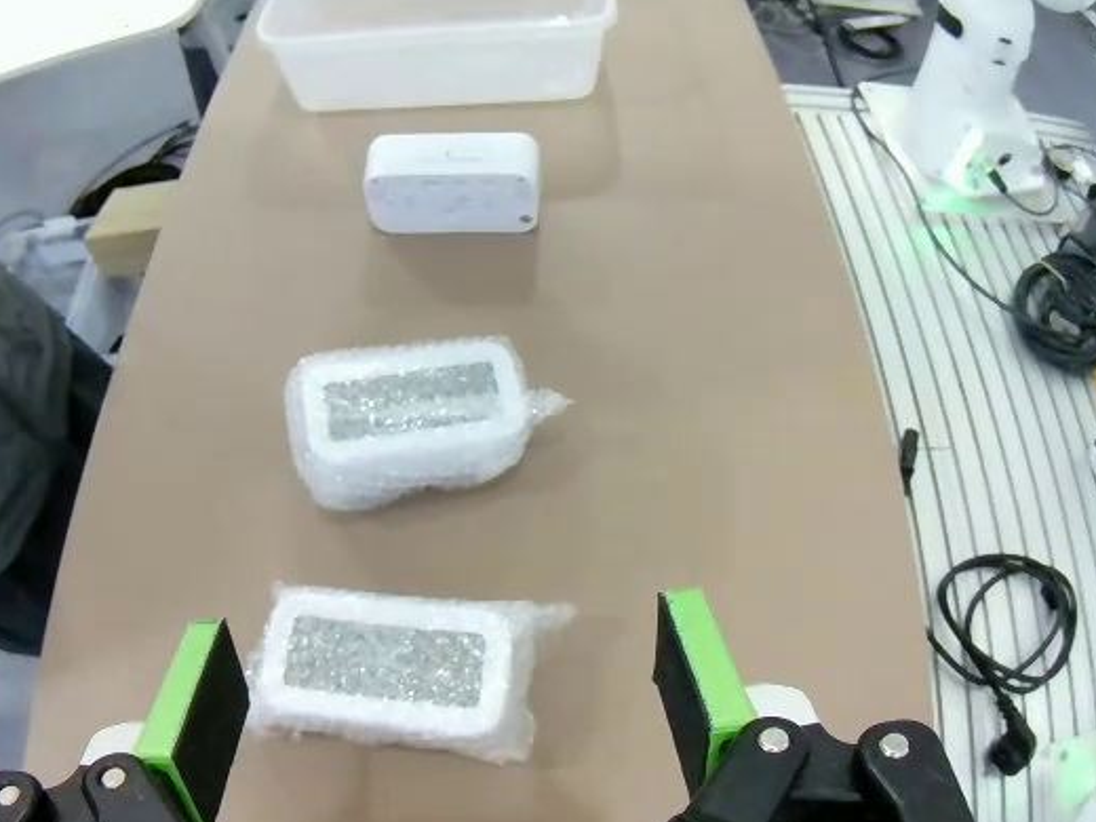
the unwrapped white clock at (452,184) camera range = 0.564 meters.
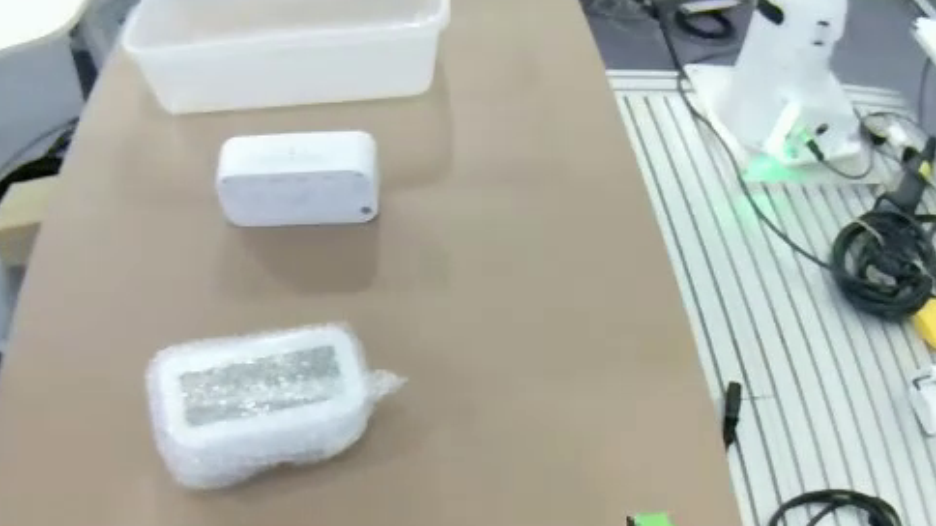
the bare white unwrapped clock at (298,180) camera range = 0.561 meters.
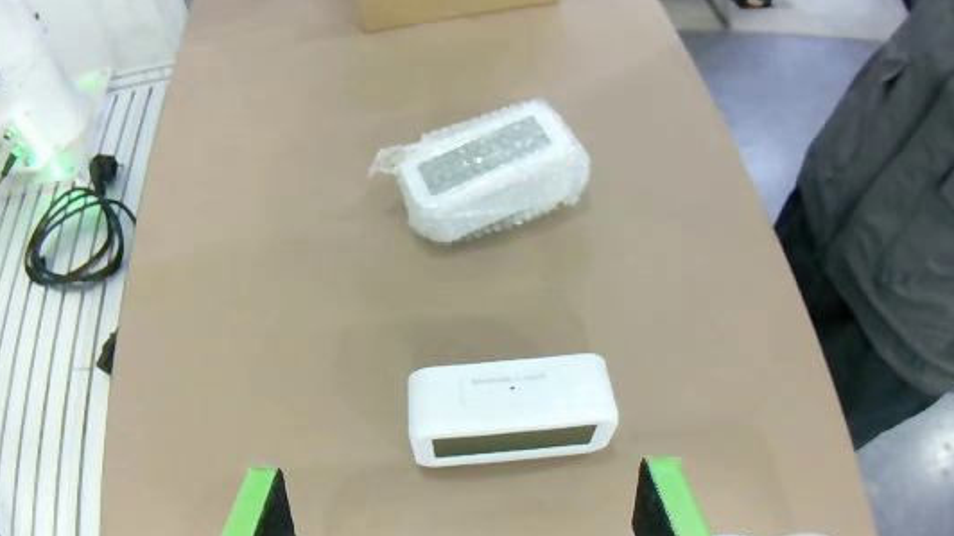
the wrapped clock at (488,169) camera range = 0.518 meters.
